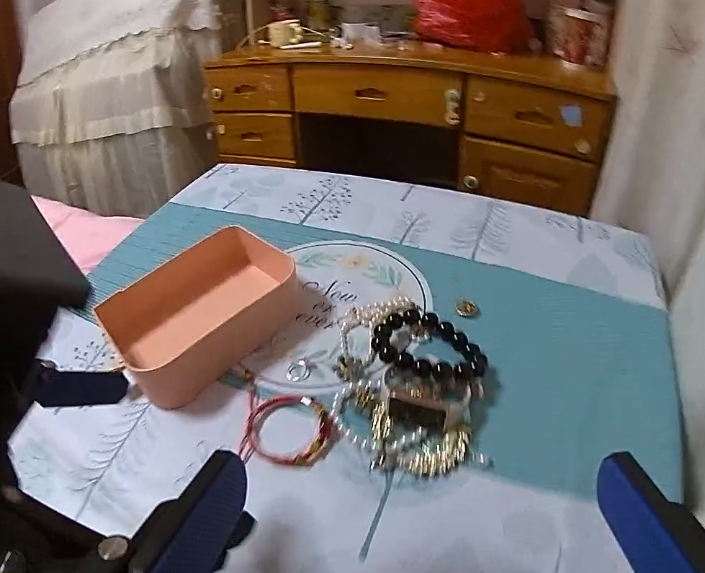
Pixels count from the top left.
Q: Can you tell me whether the spot at pixel (456, 463) or the spot at pixel (391, 269) is closer to the camera? Answer in JSON.
A: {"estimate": "spot at pixel (456, 463)"}
Q: Depth reading at the spot at pixel (134, 358) (centimetres)? Answer in JSON.
A: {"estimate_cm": 38.1}
Q: What's the depth of the spot at pixel (607, 436) in this frame (centimetres)? Answer in JSON.
A: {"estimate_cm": 27.6}
Q: Need depth of the spot at pixel (127, 347) from the camera. I need it in centimetres. Answer in JSON.
A: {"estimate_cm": 39.2}
Q: Report the depth value at the spot at pixel (86, 489). I need it in centimetres. Answer in JSON.
A: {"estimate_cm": 28.0}
